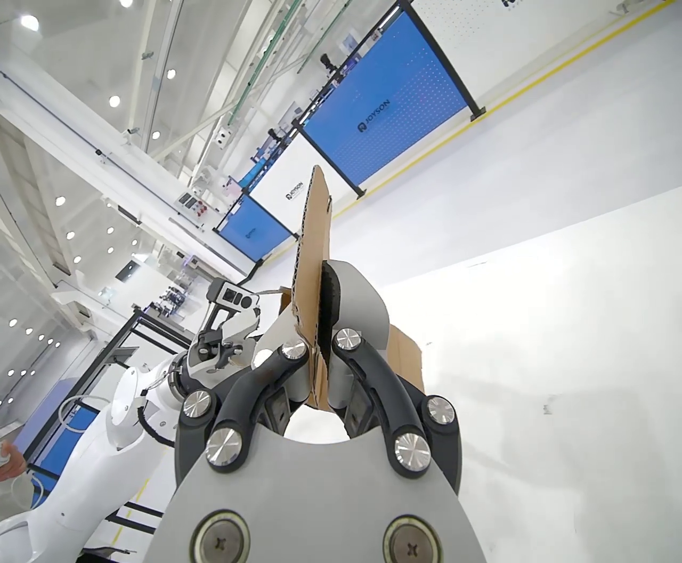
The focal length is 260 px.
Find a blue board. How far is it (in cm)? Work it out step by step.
Position in the image: (398, 93)
Opposite edges: (317, 144), (437, 58)
Size in the image = sqrt((437 - 317)^2 + (144 - 58)^2) = 148 px
Physical size ≈ 143.8 cm
Distance from the camera = focal length * physical size / size in the image = 260 * 143.8 / 148 = 252.6 cm
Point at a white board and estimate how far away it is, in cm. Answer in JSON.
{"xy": [280, 192], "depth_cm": 363.0}
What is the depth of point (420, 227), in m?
1.875
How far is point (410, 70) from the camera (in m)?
2.164
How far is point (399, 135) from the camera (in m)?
2.613
